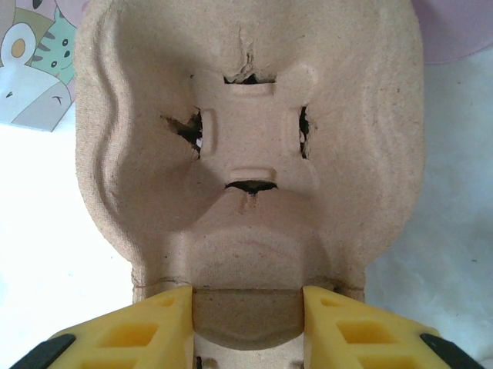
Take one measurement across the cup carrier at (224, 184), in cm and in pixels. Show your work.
Actual size ~ 10.8 cm
Edges: (78, 184), (419, 184)
Apparent size = 419 - 78 = 341 px
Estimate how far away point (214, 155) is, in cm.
12.8
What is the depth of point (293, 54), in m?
0.118
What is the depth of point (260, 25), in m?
0.108
